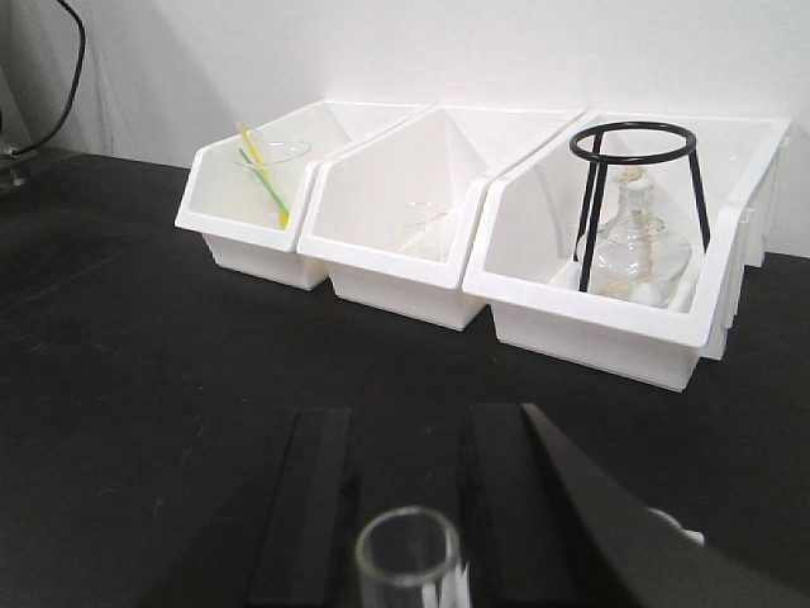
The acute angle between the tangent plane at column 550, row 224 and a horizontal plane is 88 degrees.
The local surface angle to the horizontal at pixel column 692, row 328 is 50 degrees.
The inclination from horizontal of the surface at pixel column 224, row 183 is 74 degrees.
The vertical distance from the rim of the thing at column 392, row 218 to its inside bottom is 4.1 inches.
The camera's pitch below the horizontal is 31 degrees.
